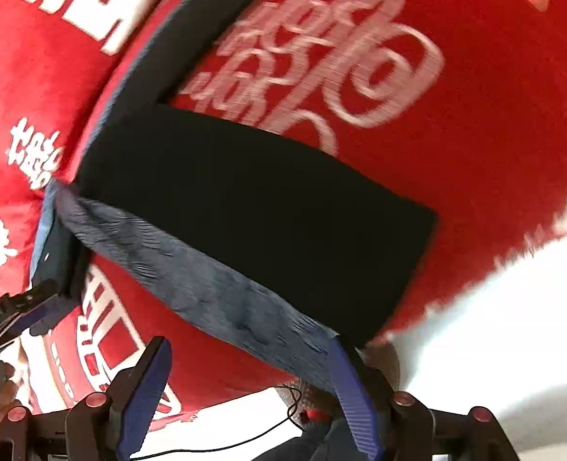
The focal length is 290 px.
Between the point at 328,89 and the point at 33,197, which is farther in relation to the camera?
the point at 33,197

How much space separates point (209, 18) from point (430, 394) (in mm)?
717

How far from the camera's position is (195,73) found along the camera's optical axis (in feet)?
0.685

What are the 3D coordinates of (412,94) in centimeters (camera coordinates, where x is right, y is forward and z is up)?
(7.0, 13.4, 7.4)

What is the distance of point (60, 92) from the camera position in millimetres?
330

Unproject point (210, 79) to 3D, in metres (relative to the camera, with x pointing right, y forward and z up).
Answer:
(-0.053, 0.200, 0.119)

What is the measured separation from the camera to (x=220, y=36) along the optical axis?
0.656 ft

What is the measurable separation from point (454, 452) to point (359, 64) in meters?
0.184

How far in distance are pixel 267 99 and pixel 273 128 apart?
22 millimetres

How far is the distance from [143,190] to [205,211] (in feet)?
0.222

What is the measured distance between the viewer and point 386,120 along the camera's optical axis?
0.142 meters

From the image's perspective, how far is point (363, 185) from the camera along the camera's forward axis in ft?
0.474

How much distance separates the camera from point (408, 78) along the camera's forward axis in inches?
5.30

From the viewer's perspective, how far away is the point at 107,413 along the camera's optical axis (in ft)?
0.192

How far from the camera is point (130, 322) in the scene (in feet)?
0.860

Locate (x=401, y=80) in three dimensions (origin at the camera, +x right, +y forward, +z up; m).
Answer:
(0.066, 0.137, 0.084)

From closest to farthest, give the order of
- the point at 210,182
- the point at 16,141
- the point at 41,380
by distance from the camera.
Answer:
the point at 210,182, the point at 16,141, the point at 41,380

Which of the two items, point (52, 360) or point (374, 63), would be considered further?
point (52, 360)

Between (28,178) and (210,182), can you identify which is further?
(28,178)

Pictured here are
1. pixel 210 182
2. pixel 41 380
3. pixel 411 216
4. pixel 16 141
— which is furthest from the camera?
pixel 41 380

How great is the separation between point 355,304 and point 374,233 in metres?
0.040

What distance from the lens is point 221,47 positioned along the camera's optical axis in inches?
7.80

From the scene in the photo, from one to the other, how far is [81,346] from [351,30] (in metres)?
0.538
